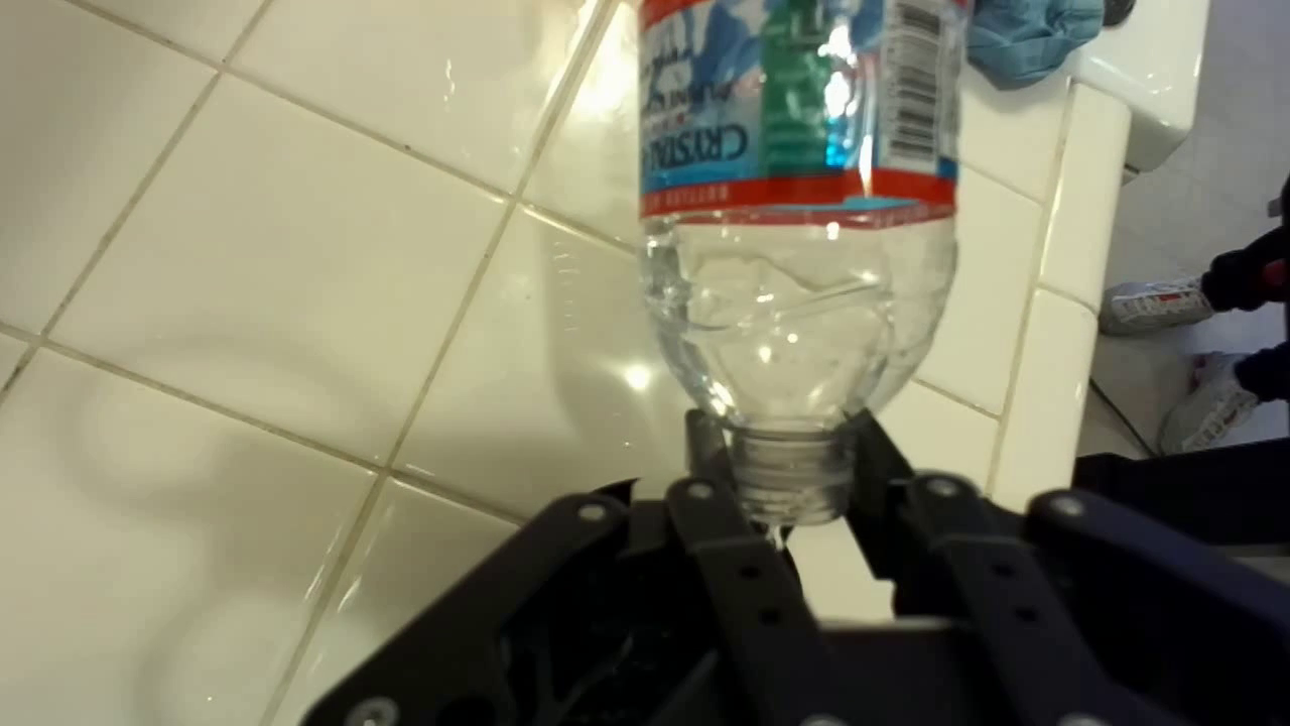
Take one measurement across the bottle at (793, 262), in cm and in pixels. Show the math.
Actual size ~ 6.2 cm
Endpoints: (640, 262), (954, 263)
Apparent size = sqrt((954 - 640)**2 + (263 - 262)**2) = 314 px
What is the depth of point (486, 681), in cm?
8.7
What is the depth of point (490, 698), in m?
0.085
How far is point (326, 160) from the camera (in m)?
0.268
